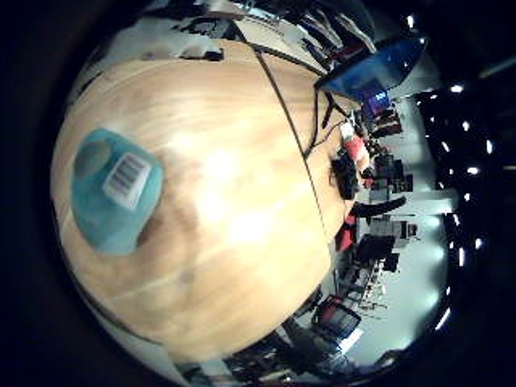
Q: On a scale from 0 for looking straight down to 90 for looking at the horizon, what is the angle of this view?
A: Roughly 29°
